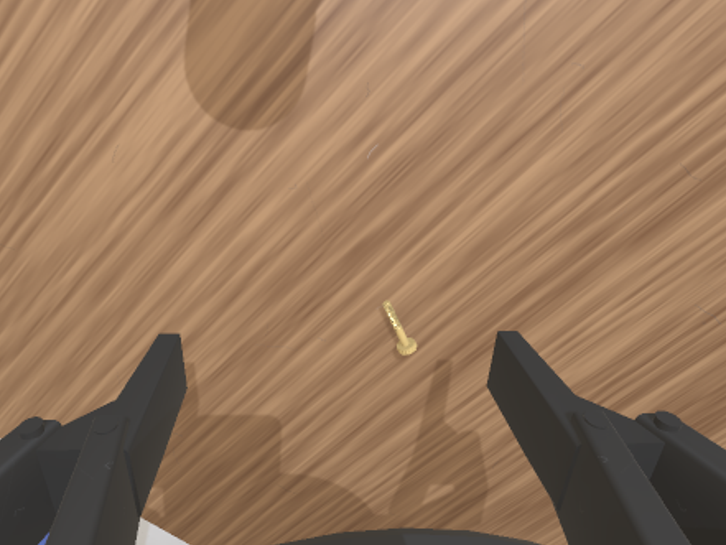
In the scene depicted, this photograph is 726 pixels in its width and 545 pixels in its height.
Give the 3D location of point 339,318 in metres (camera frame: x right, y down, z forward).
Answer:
(-0.009, 0.017, 0.165)

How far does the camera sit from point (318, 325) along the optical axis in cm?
16.5

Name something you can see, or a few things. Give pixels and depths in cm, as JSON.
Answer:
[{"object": "bolt", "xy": [404, 341], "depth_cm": 16.6}]

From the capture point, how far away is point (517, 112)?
0.459 feet

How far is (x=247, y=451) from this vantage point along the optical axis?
0.188m

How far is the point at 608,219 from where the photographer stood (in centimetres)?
16.0

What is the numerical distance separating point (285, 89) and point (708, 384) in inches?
7.96

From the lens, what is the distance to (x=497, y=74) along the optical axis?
13.4 cm

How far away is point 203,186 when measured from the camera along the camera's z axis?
0.137 metres

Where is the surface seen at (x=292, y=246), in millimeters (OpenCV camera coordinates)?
(-25, -9, 150)

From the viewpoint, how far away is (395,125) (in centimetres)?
13.7

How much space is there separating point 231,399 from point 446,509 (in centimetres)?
11.5

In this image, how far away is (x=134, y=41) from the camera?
11.6cm
